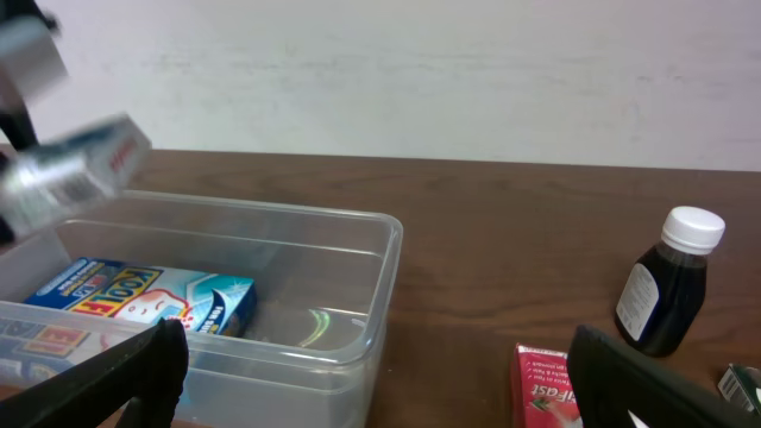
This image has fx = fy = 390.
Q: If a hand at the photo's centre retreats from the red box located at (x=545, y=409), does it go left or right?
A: left
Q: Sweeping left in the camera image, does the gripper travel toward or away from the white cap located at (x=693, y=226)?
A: away from
